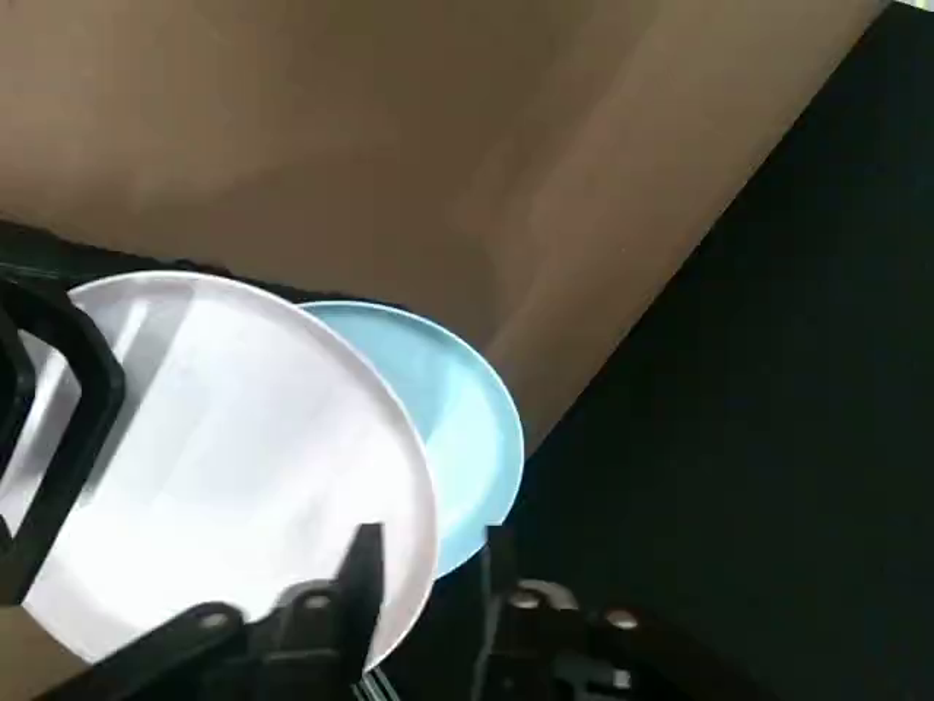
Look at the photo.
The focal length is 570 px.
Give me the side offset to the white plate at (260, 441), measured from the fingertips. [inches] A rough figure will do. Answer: Left by 3 in.
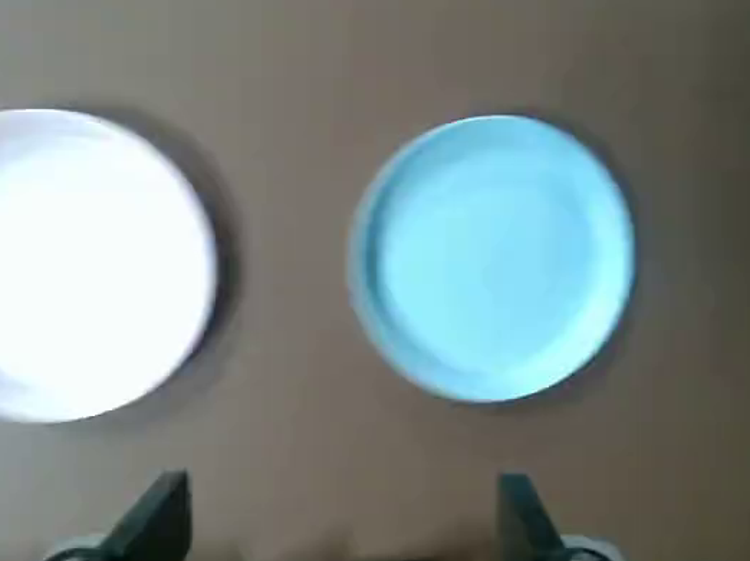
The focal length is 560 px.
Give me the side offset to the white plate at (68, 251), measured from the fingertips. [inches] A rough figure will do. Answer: Left by 7 in.
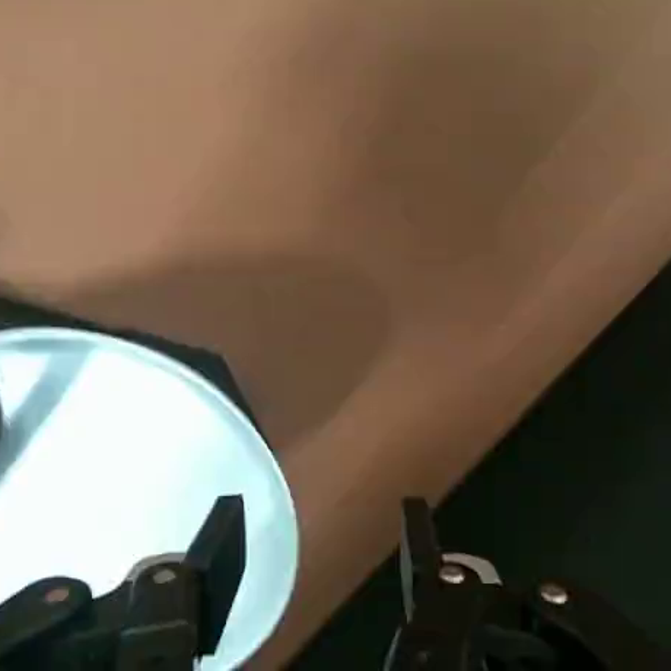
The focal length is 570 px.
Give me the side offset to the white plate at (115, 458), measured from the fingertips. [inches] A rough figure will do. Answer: Left by 4 in.
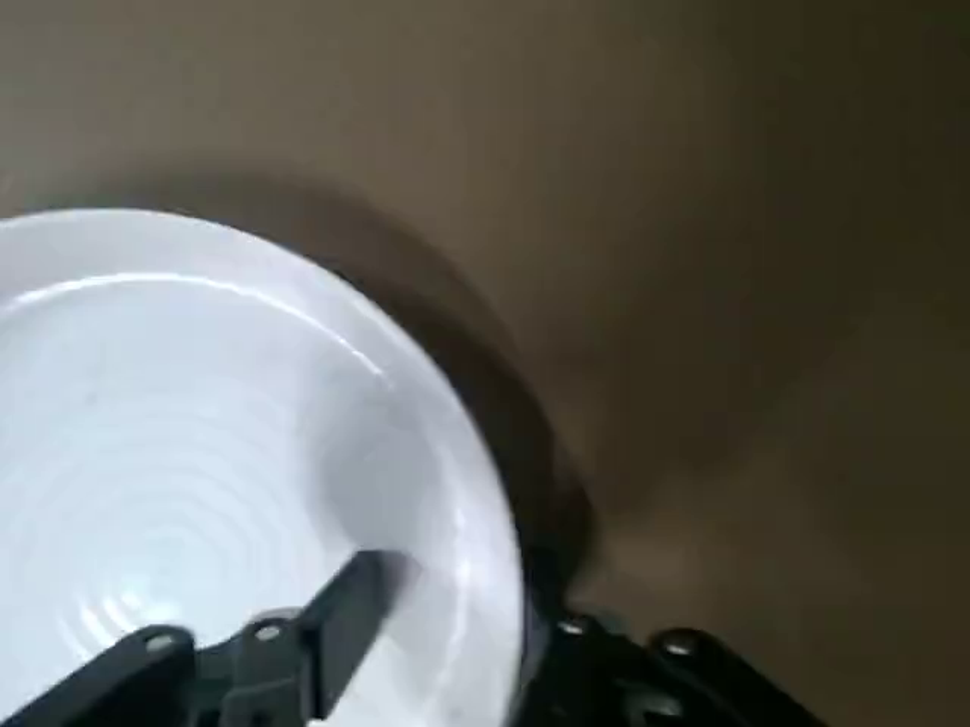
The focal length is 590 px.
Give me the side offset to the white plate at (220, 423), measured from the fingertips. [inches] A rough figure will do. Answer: Left by 2 in.
